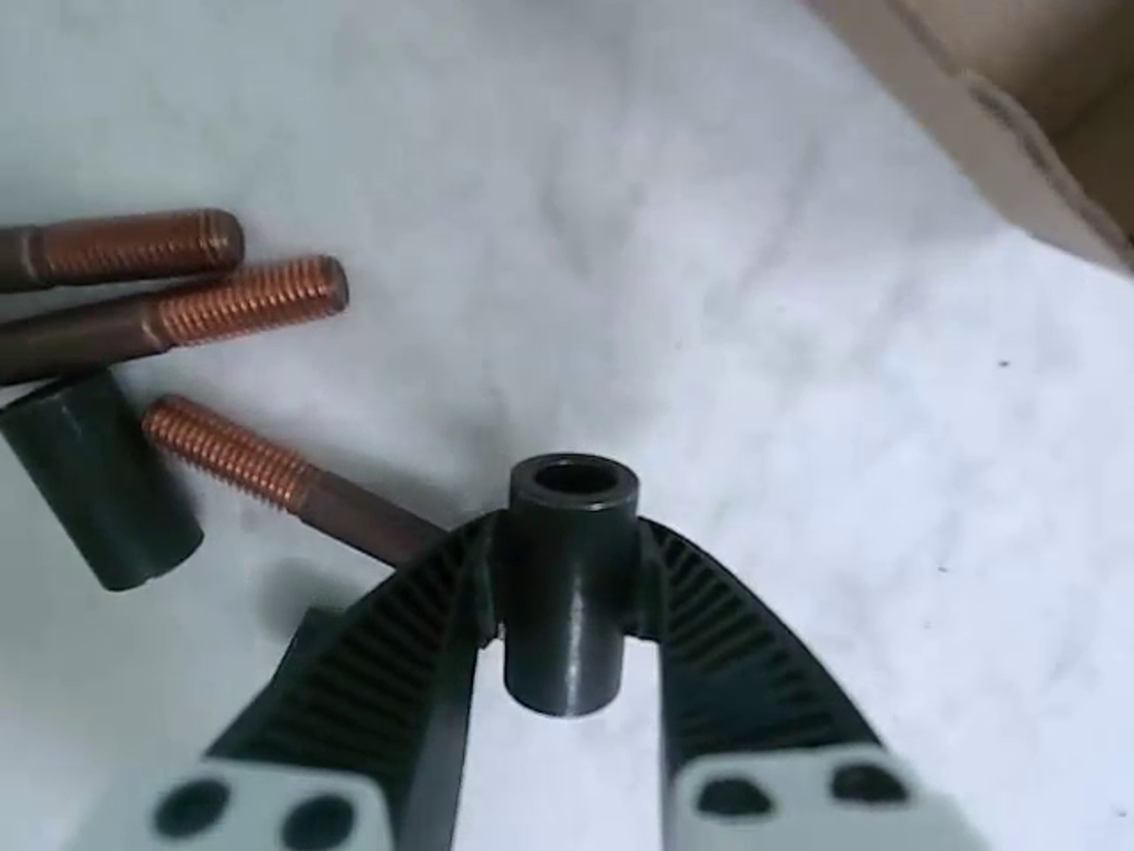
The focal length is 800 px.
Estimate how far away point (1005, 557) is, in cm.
14.4
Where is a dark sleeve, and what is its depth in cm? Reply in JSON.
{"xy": [571, 605], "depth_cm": 11.8}
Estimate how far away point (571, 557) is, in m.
0.115
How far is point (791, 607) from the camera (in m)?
0.149
